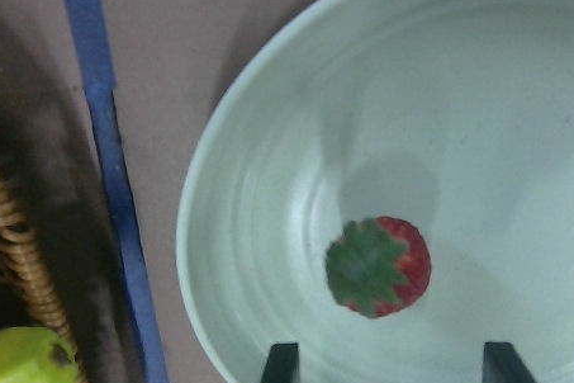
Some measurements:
offset from gripper axis to the plate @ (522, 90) = Right by 3.7 centimeters; up by 7.4 centimeters.
offset from gripper axis to the strawberry = Left by 0.3 centimeters; up by 2.0 centimeters.
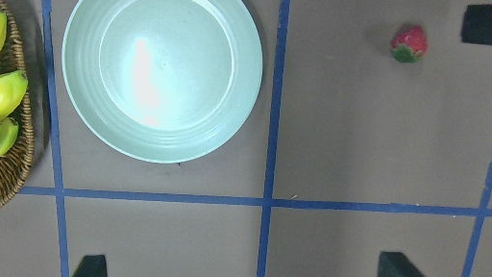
offset from gripper axis to the plate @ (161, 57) = Left by 6.7 centimeters; up by 7.2 centimeters.
offset from gripper axis to the strawberry = Right by 16.7 centimeters; up by 8.2 centimeters.
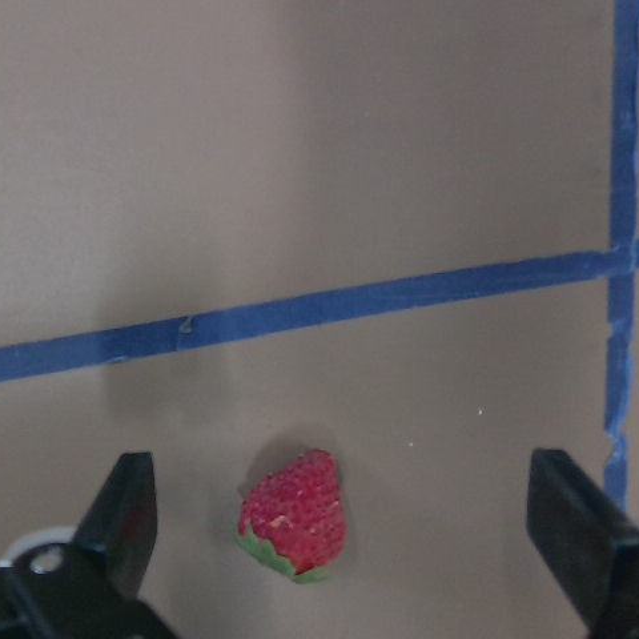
offset from gripper axis to the strawberry = Left by 1.2 centimeters; down by 1.9 centimeters.
